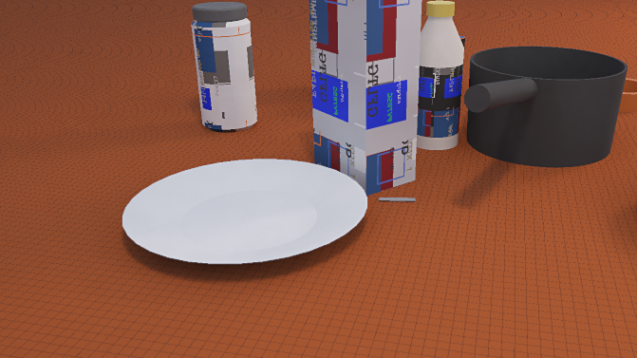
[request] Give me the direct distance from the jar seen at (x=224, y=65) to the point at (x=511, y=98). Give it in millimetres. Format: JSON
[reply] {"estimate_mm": 352}
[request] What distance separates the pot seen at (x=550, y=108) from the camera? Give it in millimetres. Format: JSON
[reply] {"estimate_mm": 632}
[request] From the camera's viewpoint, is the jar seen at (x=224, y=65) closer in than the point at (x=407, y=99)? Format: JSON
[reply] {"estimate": false}
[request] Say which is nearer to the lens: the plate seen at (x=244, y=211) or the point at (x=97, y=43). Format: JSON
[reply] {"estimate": "plate seen at (x=244, y=211)"}
